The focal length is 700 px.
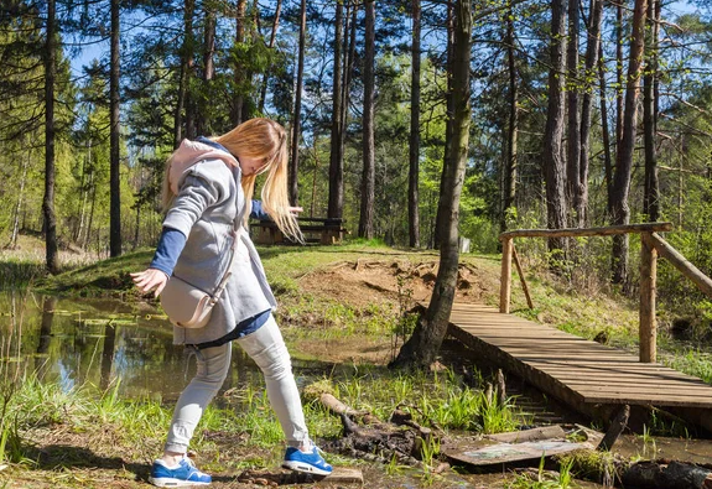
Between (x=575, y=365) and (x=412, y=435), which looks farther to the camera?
(x=575, y=365)

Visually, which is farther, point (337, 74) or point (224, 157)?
point (337, 74)

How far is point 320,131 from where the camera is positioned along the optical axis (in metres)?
32.3

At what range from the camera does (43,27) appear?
2013 centimetres

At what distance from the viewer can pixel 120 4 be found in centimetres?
2057

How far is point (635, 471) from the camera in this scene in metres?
3.79

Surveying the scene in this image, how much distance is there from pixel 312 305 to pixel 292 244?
6705 millimetres

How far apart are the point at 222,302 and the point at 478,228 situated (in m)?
37.9

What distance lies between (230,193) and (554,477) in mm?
2253

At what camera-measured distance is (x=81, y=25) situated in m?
20.6

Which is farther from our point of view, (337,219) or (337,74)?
(337,74)

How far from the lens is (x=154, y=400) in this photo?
5.78 meters

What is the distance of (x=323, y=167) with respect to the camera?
1788 inches

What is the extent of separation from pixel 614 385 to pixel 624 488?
176cm

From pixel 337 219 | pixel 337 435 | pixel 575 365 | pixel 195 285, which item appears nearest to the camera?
pixel 195 285

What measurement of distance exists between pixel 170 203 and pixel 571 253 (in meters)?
12.5

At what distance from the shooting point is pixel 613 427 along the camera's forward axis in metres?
4.20

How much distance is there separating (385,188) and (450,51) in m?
20.8

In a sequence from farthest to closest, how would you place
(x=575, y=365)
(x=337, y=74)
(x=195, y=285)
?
1. (x=337, y=74)
2. (x=575, y=365)
3. (x=195, y=285)

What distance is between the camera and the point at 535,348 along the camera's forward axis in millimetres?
7351

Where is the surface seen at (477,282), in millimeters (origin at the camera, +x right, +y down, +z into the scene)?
(2424, 767, 13908)

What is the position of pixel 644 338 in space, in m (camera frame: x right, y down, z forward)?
(2.76, 0.90, 6.65)

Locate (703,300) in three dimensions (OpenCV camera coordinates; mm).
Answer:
(5730, 917, 11454)
